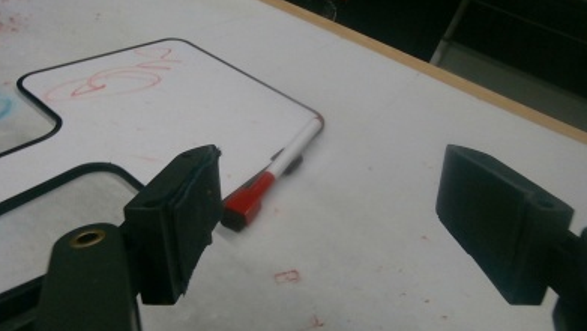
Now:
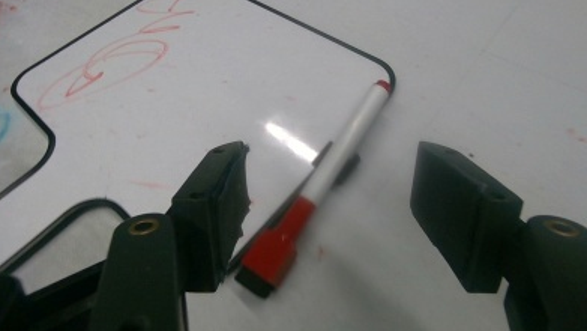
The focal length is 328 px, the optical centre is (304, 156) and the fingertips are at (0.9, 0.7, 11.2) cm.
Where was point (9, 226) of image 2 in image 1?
[10, 175]
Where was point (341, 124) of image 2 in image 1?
[290, 139]
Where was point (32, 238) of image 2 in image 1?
[33, 186]
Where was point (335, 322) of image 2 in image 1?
[290, 255]
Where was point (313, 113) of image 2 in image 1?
[270, 132]
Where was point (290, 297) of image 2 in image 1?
[255, 234]
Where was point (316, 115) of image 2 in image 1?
[272, 133]
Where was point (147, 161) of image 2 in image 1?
[146, 145]
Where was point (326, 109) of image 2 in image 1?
[279, 130]
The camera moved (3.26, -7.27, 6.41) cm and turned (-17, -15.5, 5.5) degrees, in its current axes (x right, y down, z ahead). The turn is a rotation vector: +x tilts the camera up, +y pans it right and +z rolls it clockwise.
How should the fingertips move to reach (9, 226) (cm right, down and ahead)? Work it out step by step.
Match in image 1: (10, 175)
Lens distortion: small
Corrected for the turn = (10, 175) rotated by (17, 15.5, -5.5) degrees = (137, 101)
Parallax in x = 137 - 9 = 128 px
Pixels from centre = 137 - 304 = -167 px
Depth = (focal length · move right - pixels from centre · move ahead) / parallax = (328 · 3.26 - (-167) · 6.41) / 128 = (1069.28 - (-1070.47)) / 128 = 2139.75 / 128 = 16.7 cm
Right of the camera ≈ -15.2 cm
Down from the camera ≈ 3.6 cm
From the fingertips = (right, down, depth) - fingertips = (-15.2, 3.6, 16.7) - (0.9, 0.7, 11.2) = (-16.1, 2.9, 5.5) cm
Between the fingers? no
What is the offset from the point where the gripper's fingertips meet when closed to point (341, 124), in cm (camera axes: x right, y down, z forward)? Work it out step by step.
Match in image 1: (290, 139)
Lens distortion: small
Corrected for the turn = (290, 139) rotated by (17, 15.5, -5.5) degrees = (376, 32)
Parallax in y = 32 - 124 = -92 px
Pixels from centre = 32 - 156 = -124 px
Depth = (focal length · move down - pixels from centre · move ahead) / parallax = (328 · (-7.27) - (-124) · 6.41) / (-92) = (-2384.56 - (-794.84)) / (-92) = -1589.72 / (-92) = 17.3 cm
Right of the camera = (x - centre x) · depth / focal length = (341 - 304) · 17.3 / 328 = 2.0 cm
Down from the camera = (y - centre y) · depth / focal length = (124 - 156) · 17.3 / 328 = -1.7 cm
From the fingertips = (right, down, depth) - fingertips = (2.0, -1.7, 17.3) - (0.9, 0.7, 11.2) = (1.1, -2.4, 6.1) cm
Between the fingers? no
